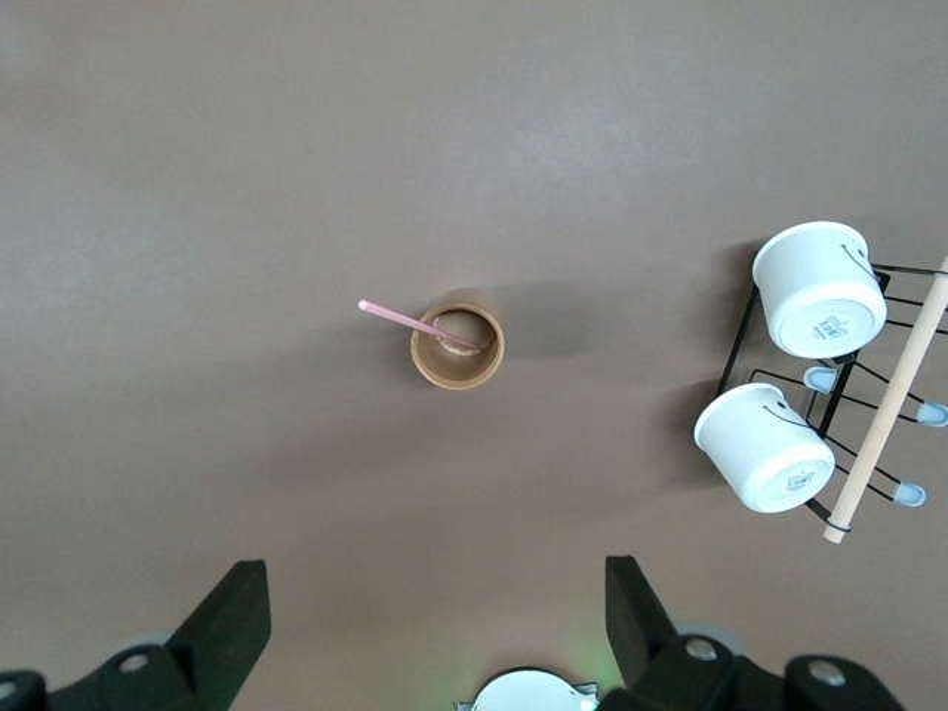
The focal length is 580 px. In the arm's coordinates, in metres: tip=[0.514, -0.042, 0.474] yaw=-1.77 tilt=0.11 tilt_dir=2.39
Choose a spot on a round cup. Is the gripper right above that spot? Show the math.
Round cup: at (821, 295)
Going straight down, the gripper lands at: (487, 326)
Error right in the image ≈ 0.271 m
Error up in the image ≈ 0.043 m
Image right, in the arm's axes = (cos(yaw), sin(yaw)) = (cos(-1.77), sin(-1.77)) = (-0.198, -0.980)
Image up, in the arm's axes = (-sin(yaw), cos(yaw)) = (0.980, -0.198)
Move = error right * image right + error up * image up = 0.271 * (-0.198, -0.980) + 0.043 * (0.980, -0.198) = (-0.012, -0.274) m
New position = tip + move = (0.514, -0.042) + (-0.012, -0.274) = (0.502, -0.316) m
Distance to move = sqrt((-0.012)^2 + (-0.274)^2) = 0.274 m
Lined up (within 0.02 m)? 0.274 >= 0.02, so no
